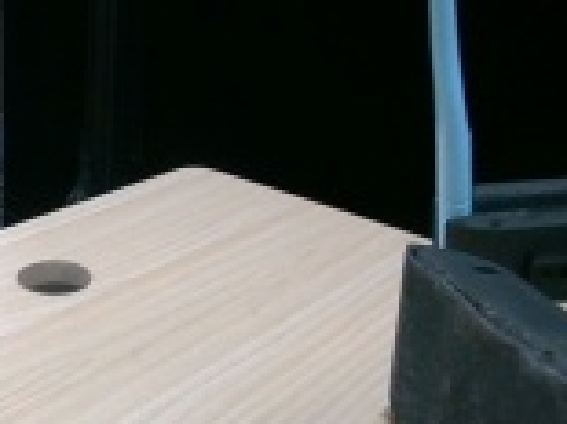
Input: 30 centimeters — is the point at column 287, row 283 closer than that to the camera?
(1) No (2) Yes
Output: (1) No
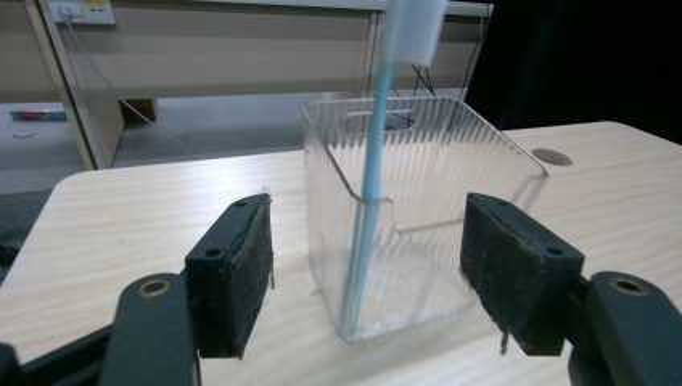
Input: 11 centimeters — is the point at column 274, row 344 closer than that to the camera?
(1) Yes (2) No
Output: (2) No
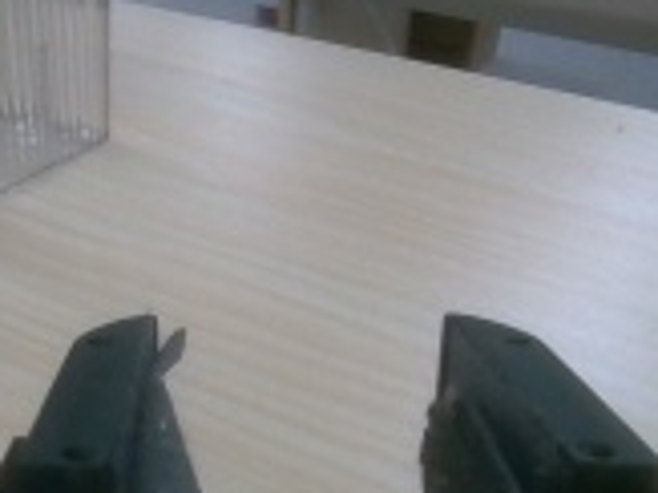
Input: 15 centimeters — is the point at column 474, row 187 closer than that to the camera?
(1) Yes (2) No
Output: (2) No
